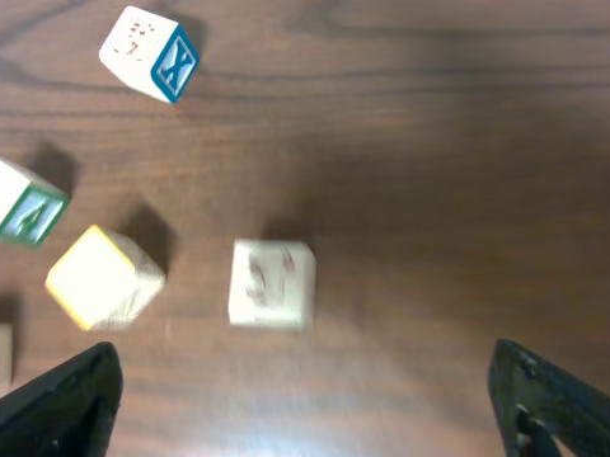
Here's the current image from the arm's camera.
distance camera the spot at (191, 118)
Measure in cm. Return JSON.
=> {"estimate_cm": 21.5}
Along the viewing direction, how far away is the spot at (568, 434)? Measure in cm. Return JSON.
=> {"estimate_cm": 6.9}
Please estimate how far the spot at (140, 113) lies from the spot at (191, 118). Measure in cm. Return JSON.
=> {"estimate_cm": 3.0}
